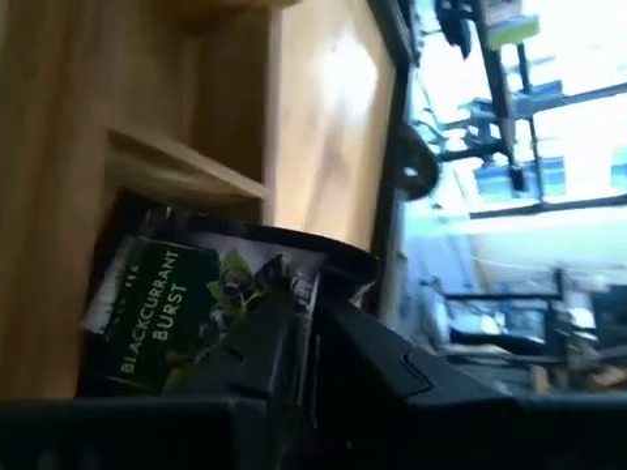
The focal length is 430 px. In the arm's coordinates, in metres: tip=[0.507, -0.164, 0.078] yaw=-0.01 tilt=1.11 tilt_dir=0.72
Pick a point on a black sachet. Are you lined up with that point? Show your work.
Black sachet: pixel (170, 320)
Going straight down, the gripper lands at: (230, 313)
Gap right in the image: about -0.010 m
Gap up in the image: about -0.002 m
Image right, in the arm's axes = (cos(yaw), sin(yaw)) = (cos(-0.01), sin(-0.01)) = (1.000, -0.010)
Image up, in the arm's axes = (-sin(yaw), cos(yaw)) = (0.010, 1.000)
Move = gap right * image right + gap up * image up = -0.010 * (1.000, -0.010) + (-0.002) * (0.010, 1.000) = (-0.010, -0.002) m
New position = tip + move = (0.507, -0.164) + (-0.010, -0.002) = (0.497, -0.166) m
Distance to move = sqrt((-0.010)^2 + (-0.002)^2) = 0.010 m
Lined up (within 0.02 m)? 0.010 < 0.02, so yes
